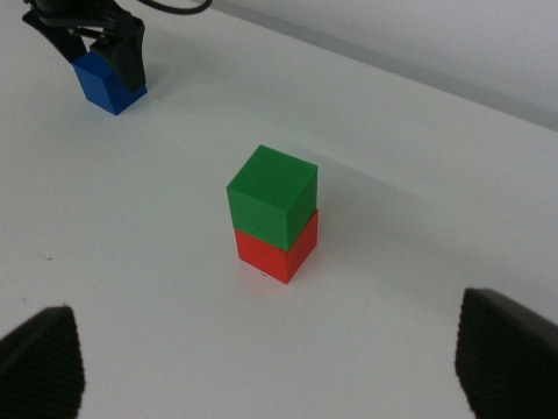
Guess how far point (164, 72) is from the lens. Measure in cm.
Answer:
Approximately 63.6 centimeters.
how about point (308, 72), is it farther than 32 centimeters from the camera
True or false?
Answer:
true
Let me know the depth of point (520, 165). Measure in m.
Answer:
Around 0.530 meters.
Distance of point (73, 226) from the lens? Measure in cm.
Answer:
It's 50.2 centimeters away.
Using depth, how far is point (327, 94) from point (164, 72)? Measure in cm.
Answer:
Close to 20.1 centimeters.
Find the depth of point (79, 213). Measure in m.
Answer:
Depth: 0.512 meters.
